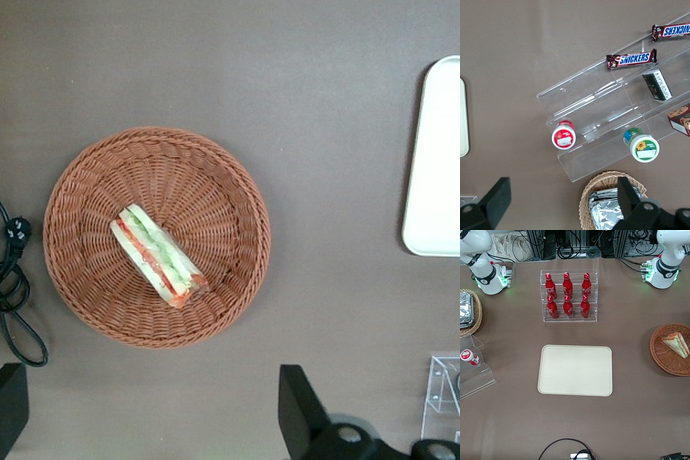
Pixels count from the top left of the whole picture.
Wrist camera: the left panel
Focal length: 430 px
Work out how far the sandwich at <159, 254> is from the camera's viewpoint. (Unit: cm)
Answer: 51.3
Work out how far the basket at <81, 181> is from the camera's viewpoint. (Unit: cm)
Answer: 53.9
Work out how far pixel <147, 416> is from the camera's viewpoint. (Unit: cm)
Answer: 65.7
Work out how far pixel <55, 322> is from the camera's viewpoint. (Unit: cm)
Answer: 61.4
Work out how far pixel <84, 436> is from the camera's viewpoint. (Unit: cm)
Answer: 65.5
Work out how far pixel <58, 86> is from the camera's viewpoint. (Unit: cm)
Answer: 54.9
If I'm looking through this camera, how far away is pixel <387, 457> (cm)?
Answer: 10.6
